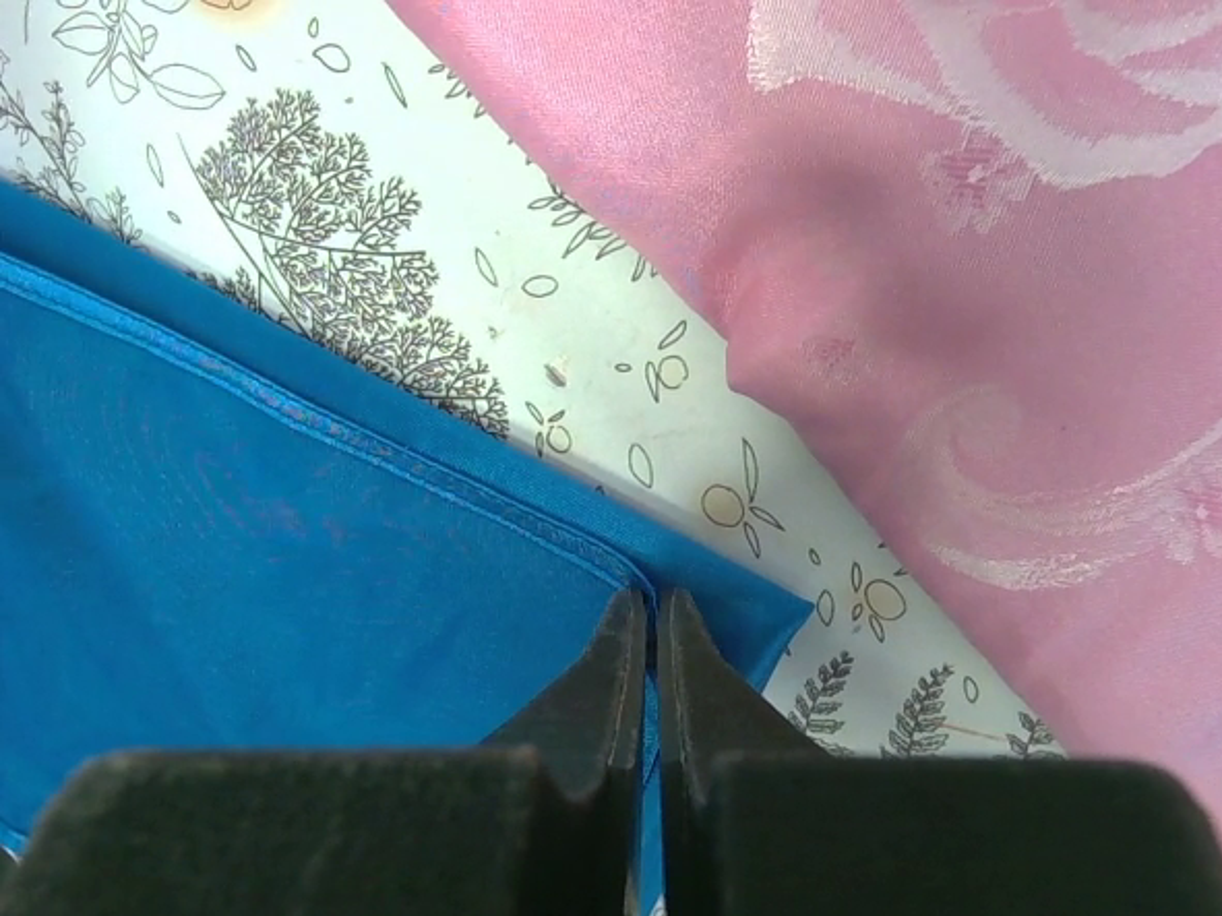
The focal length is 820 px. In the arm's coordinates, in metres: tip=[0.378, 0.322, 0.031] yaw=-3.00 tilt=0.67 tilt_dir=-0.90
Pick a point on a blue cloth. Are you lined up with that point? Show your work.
Blue cloth: at (263, 553)
Going straight down, the gripper lands at: (678, 585)
Gap right in the picture ≈ -0.106 m
Gap up in the picture ≈ -0.007 m (as if seen from straight overhead; perspective puts the point's pixel above the landing spot)
Picture right, in the arm's axes = (cos(yaw), sin(yaw)) = (cos(-3.00), sin(-3.00)) = (-0.990, -0.141)
Picture up, in the arm's axes = (-sin(yaw), cos(yaw)) = (0.141, -0.990)
Move = gap right × picture right + gap up × picture up = -0.106 × (-0.990, -0.141) + (-0.007) × (0.141, -0.990) = (0.104, 0.022) m
Target = tip + move = (0.378, 0.322) + (0.104, 0.022) = (0.482, 0.344) m
Distance to move = √(0.104² + 0.022²) = 0.106 m
Lined up (within 0.02 m)? 0.106 ≥ 0.02, so no
